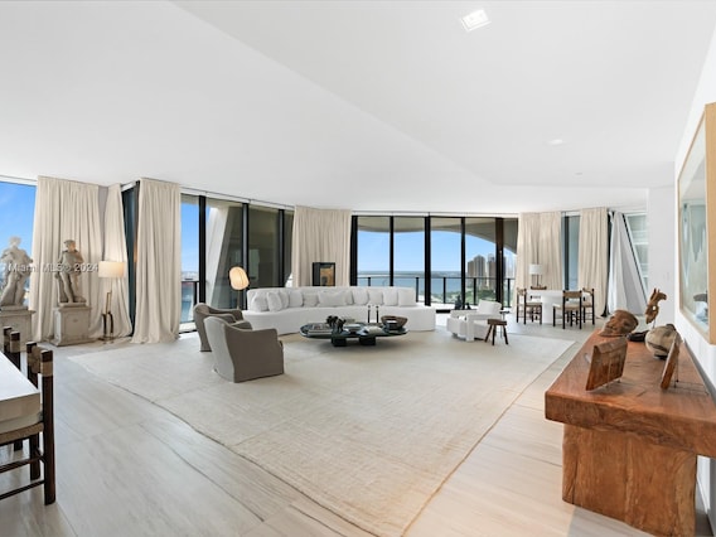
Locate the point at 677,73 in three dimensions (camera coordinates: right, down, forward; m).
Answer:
(1.94, -1.18, 2.41)

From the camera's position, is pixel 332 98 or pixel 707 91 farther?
pixel 332 98

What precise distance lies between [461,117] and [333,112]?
3.80 ft

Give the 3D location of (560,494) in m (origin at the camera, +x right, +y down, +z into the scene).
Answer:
(1.14, 1.28, 2.22)

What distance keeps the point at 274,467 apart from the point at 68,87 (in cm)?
332

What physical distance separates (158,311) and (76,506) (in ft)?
15.9

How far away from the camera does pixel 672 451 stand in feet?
5.91

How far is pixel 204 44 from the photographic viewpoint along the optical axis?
2.39 meters

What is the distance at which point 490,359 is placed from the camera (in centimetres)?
540

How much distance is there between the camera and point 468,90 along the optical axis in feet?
8.70

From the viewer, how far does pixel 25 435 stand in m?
1.94

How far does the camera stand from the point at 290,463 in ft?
8.21

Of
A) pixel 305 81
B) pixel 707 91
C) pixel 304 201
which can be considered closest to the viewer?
pixel 707 91

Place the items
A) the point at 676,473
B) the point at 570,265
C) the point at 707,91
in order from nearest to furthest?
the point at 676,473, the point at 707,91, the point at 570,265

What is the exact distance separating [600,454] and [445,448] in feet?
3.43

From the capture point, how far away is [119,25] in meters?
2.19

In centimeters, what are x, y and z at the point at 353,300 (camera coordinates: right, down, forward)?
(-11, 71, 836)

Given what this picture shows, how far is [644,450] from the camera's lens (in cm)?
185

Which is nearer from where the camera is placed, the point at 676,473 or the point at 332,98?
the point at 676,473

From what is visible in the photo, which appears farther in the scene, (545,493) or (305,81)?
(305,81)

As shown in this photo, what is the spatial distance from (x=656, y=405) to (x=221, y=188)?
22.9ft

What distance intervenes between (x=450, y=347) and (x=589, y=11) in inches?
198

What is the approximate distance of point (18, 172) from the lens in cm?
562
